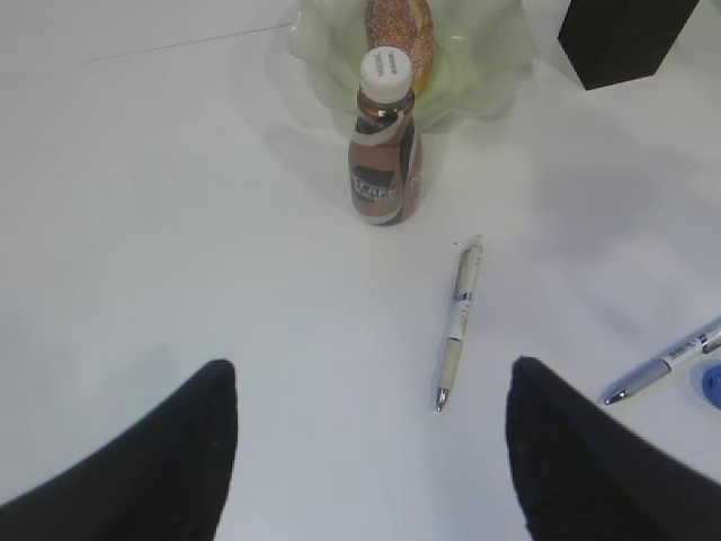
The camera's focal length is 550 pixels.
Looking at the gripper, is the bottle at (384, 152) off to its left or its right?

right

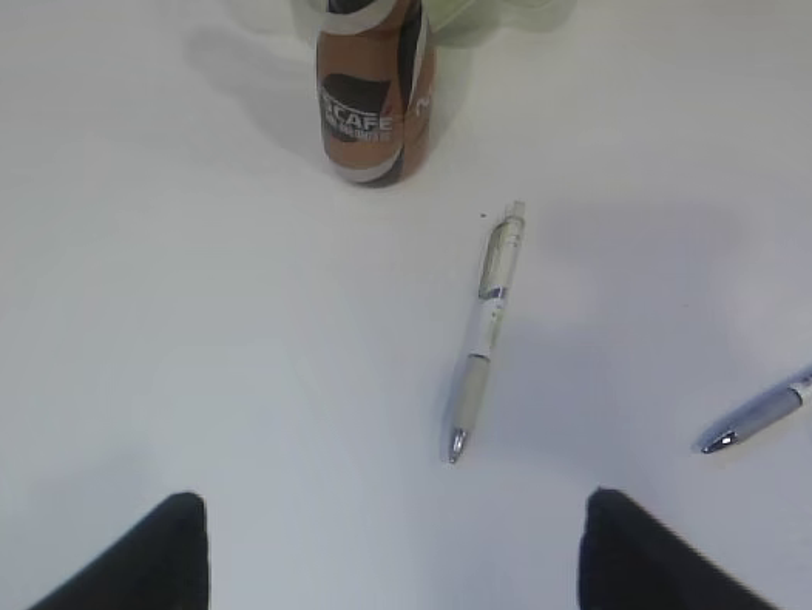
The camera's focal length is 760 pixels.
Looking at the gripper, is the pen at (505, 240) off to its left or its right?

right

